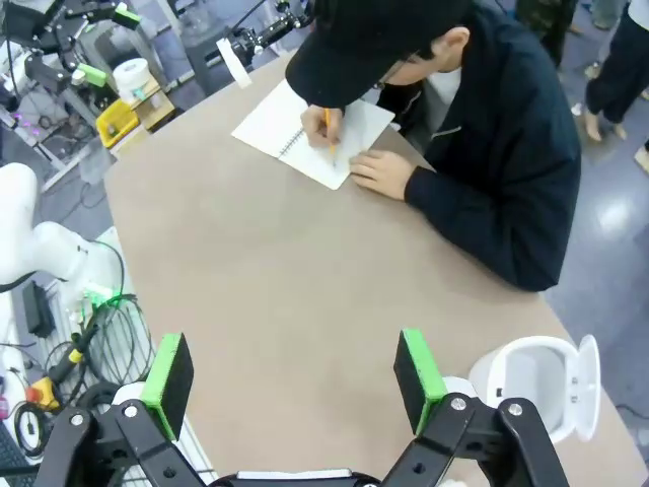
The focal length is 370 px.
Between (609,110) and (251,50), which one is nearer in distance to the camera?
(251,50)

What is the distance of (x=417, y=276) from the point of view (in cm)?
57.0

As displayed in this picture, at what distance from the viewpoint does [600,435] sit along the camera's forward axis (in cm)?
41.8

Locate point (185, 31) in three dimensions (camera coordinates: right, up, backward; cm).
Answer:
(-80.8, 126.7, -174.3)

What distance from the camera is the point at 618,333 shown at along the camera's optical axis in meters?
1.21

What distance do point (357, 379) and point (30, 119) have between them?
314.6 centimetres

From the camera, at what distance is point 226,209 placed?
26.68 inches

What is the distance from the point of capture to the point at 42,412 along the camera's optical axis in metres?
0.68

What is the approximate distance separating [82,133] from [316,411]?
2757 mm

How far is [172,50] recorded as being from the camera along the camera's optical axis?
2.39 m

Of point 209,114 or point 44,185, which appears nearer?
point 209,114

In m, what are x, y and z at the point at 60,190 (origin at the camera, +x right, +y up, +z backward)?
(-1.884, 0.441, -2.109)

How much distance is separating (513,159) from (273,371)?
48.1cm

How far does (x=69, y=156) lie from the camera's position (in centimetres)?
219.1

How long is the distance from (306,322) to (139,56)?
8.076 feet

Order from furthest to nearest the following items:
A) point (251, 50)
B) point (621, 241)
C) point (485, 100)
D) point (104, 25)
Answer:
point (104, 25)
point (621, 241)
point (485, 100)
point (251, 50)

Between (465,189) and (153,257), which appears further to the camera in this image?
(153,257)

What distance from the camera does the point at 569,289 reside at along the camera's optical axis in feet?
4.34

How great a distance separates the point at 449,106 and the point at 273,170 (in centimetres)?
34.6

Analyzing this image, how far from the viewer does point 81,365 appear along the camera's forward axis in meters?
0.74

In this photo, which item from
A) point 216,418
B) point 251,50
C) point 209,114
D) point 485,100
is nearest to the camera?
point 251,50

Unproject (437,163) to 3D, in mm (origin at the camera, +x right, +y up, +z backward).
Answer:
(212, 168, -662)

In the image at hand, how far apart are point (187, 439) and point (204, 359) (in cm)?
23.8
